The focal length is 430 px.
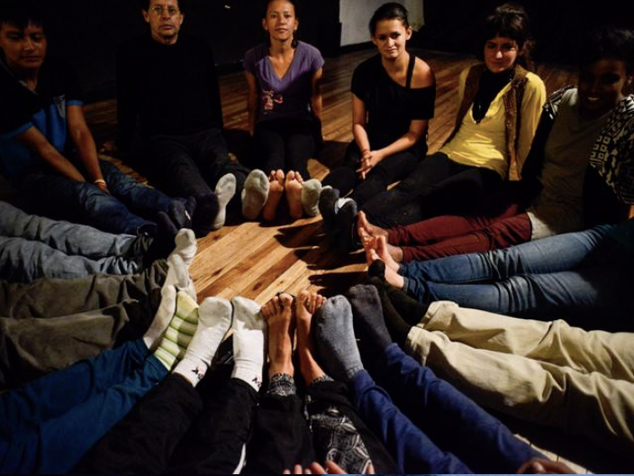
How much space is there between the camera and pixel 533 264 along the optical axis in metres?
1.48

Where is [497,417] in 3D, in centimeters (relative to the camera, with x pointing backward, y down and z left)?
(-120, 50, -50)

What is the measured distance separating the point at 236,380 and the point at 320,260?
78 centimetres

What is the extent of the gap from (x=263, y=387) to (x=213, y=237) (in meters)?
0.87

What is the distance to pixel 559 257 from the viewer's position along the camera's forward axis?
147 centimetres

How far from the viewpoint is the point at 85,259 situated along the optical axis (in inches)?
58.9

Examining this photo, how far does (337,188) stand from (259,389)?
1.15 metres

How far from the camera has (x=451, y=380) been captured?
117cm

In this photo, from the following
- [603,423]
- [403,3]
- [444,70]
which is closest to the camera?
[603,423]

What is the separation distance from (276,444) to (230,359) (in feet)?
1.32

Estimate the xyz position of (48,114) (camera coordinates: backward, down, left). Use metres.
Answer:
(-2.00, -0.58, 1.25)

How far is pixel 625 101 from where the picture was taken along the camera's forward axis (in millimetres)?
1423

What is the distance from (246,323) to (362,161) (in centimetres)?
119

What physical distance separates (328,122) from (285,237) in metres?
1.72

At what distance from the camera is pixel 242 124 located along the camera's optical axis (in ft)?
10.8

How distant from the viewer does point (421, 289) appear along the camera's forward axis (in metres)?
1.44

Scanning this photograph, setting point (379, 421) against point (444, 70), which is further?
point (444, 70)

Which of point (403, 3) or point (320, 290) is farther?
point (403, 3)

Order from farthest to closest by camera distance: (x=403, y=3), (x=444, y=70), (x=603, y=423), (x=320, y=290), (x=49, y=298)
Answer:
(x=403, y=3) > (x=444, y=70) > (x=320, y=290) > (x=49, y=298) > (x=603, y=423)

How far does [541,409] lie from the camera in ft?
3.57

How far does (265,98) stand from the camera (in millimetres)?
2518

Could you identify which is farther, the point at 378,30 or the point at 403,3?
the point at 403,3

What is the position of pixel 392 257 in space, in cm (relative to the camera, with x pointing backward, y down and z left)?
(-163, 7, -29)
